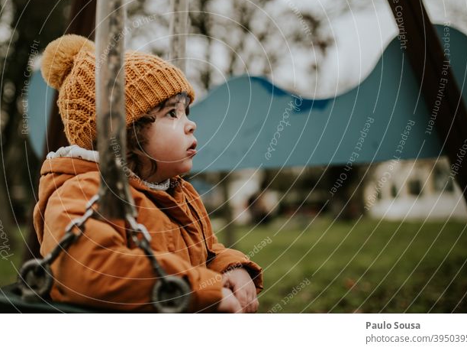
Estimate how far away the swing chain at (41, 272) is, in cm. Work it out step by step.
Edges: (19, 274), (191, 292)
True size ≈ 28.2 cm
Apparent size = √((191 − 19)² + (292 − 274)²) = 173 px
Focal length ≈ 520 px
Depth = focal length × true size / apparent size = 520 × 28.2 / 173 = 84.8 cm
